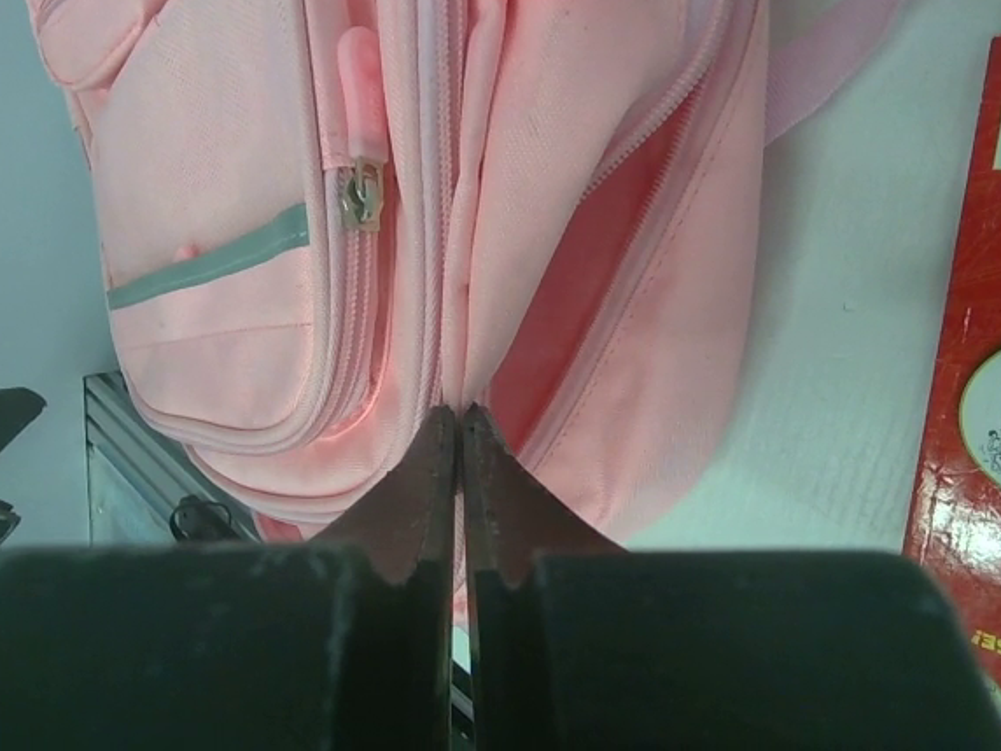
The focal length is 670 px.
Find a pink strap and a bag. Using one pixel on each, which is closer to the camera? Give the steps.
Pink strap: pixel (811, 67), depth ≈ 19.1 cm
Bag: pixel (419, 160), depth ≈ 12.8 cm
Depths: 12.8 < 19.1
Answer: bag
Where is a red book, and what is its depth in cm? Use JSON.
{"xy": [966, 505], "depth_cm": 17.9}
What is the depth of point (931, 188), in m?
0.177
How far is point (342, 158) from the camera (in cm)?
14.1
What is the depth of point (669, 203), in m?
0.166
